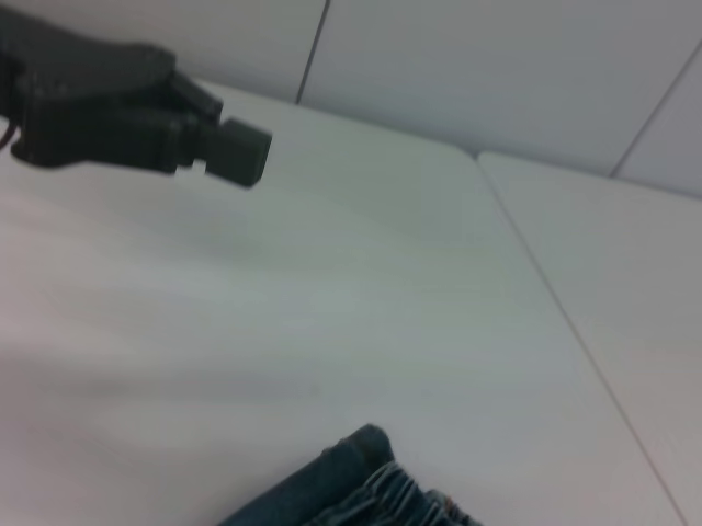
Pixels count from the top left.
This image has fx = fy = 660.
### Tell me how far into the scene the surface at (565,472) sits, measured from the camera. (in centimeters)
39.9 centimeters

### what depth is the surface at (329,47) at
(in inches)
24.4 inches

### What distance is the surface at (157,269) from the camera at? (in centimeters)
40.9 centimeters

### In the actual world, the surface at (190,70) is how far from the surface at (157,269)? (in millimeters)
280 millimeters

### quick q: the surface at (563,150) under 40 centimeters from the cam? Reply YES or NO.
NO

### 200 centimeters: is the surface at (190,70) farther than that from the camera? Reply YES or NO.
NO

